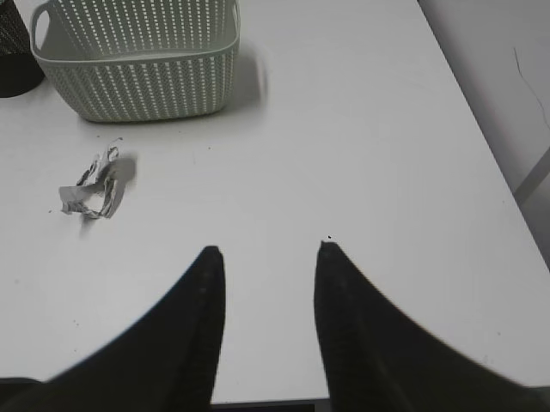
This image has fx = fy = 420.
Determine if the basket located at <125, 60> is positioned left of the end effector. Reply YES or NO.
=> YES.
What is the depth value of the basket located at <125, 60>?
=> 0.393m.
